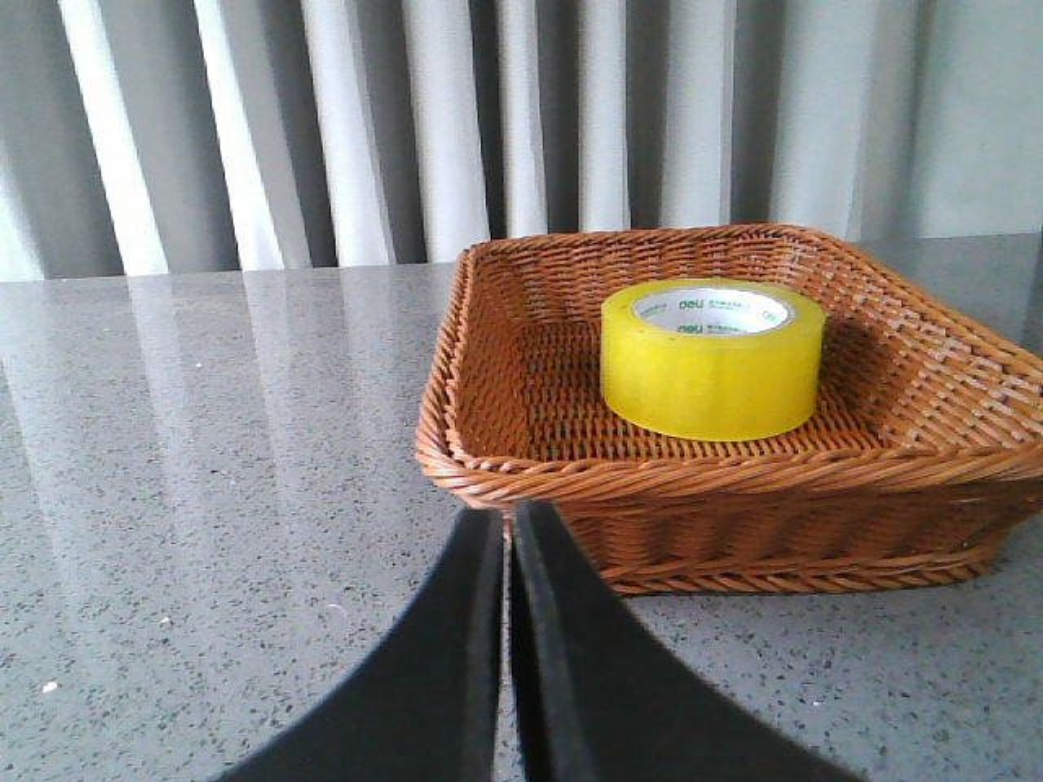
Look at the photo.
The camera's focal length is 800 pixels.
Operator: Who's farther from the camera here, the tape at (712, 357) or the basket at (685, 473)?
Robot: The tape
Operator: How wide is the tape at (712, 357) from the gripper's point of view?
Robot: 10.8 cm
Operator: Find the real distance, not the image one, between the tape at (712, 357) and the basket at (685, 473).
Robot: 13.0 cm
